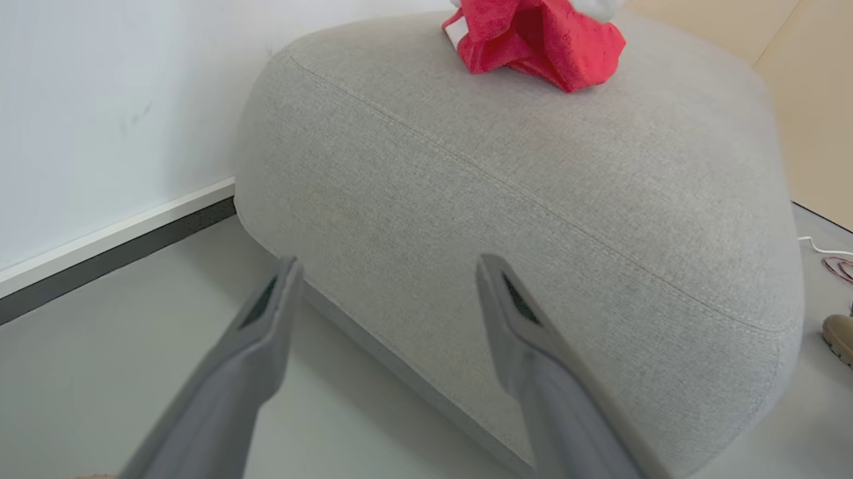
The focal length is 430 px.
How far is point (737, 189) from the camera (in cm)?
37.1
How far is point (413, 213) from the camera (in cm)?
36.2
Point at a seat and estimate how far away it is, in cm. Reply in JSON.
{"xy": [518, 164], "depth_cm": 34.3}
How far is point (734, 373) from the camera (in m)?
0.291
